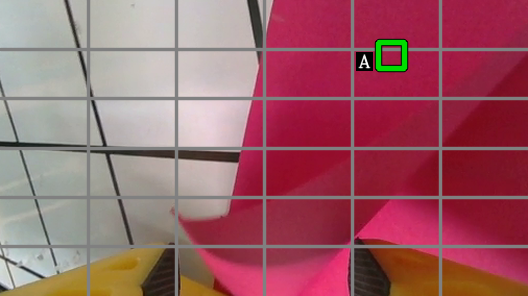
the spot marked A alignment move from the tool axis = 3 cm right / 4 cm up.
